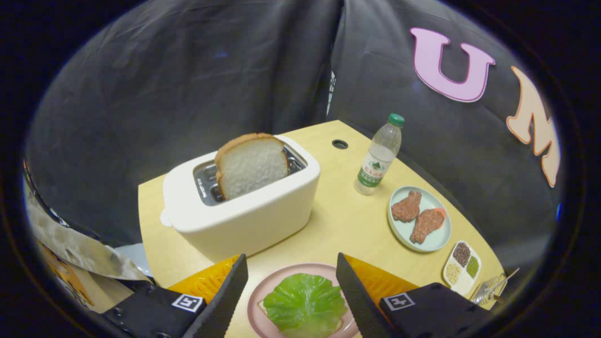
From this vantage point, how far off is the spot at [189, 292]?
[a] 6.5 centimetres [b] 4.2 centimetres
[a] 6.5 centimetres
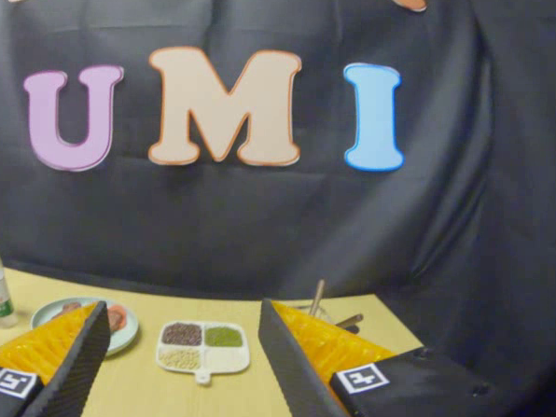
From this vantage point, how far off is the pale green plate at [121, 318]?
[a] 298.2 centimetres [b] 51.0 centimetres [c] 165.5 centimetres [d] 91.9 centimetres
[b] 51.0 centimetres
